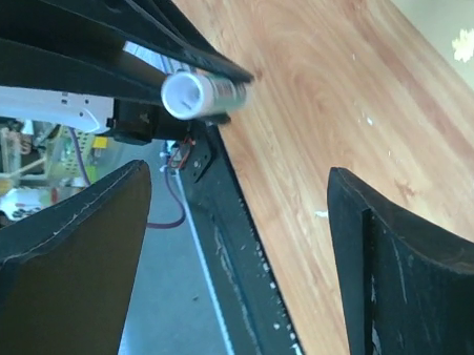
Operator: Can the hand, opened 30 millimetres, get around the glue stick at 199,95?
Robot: yes
